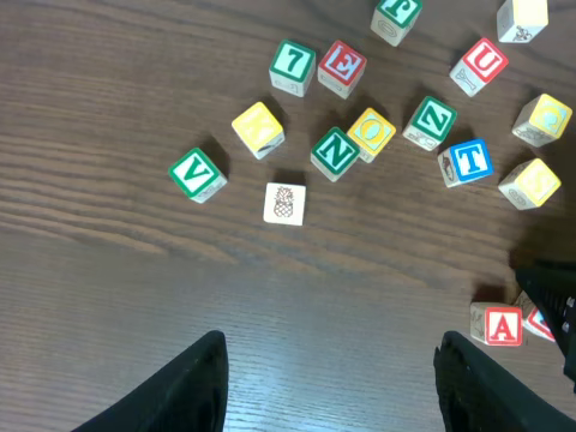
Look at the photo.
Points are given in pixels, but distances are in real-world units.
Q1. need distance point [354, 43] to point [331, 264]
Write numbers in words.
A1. Twenty centimetres

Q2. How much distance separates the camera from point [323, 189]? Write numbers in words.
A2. Thirty-four centimetres

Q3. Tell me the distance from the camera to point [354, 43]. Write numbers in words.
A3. Thirty-five centimetres

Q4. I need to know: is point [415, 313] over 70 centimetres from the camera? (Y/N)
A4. N

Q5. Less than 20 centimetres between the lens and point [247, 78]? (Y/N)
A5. N

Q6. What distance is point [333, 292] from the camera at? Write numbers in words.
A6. Thirty-three centimetres

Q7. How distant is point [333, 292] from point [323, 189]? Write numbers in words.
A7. Nine centimetres

